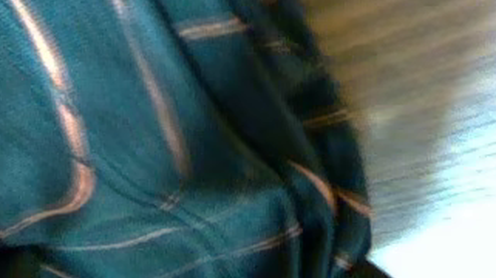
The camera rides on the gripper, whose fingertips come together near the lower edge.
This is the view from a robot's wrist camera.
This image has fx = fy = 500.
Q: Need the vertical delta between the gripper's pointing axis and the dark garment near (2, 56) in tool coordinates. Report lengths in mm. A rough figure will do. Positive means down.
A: -43
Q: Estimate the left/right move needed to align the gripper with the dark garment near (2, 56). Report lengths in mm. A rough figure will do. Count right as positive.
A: -26
